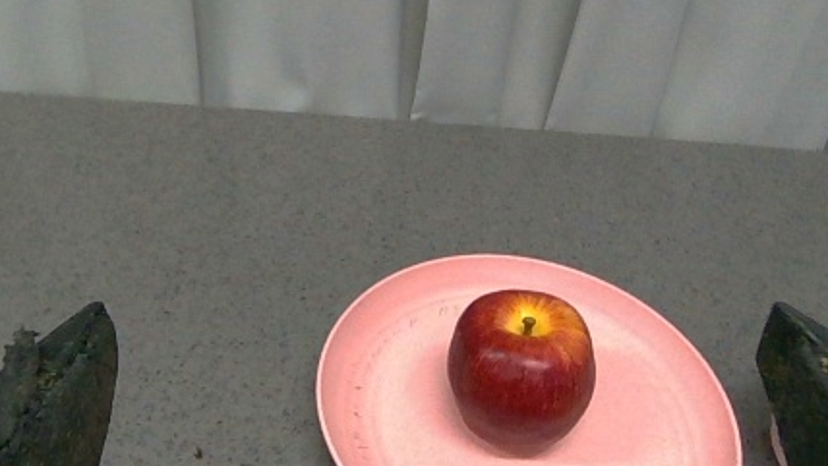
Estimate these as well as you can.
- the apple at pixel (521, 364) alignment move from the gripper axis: right: 7 cm, down: 20 cm
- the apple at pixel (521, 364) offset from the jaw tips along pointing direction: 21 cm
